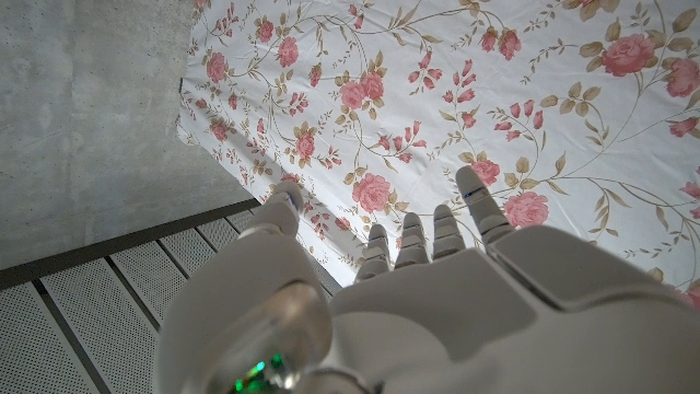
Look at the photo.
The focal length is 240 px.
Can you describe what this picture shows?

A pale robotic hand reaches toward a white cloth printed with pink roses and tan leaves, beside a grey concrete-like surface and some perforated grey panels.

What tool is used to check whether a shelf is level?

A spirit level.

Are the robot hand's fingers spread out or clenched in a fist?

The fingers are extended rather than clenched in a fist.

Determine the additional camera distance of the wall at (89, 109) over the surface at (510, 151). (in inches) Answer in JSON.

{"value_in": 14.7}

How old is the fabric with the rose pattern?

I can't tell the floral fabric's age from a photo.

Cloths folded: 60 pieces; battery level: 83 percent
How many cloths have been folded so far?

60 pieces have been folded so far.

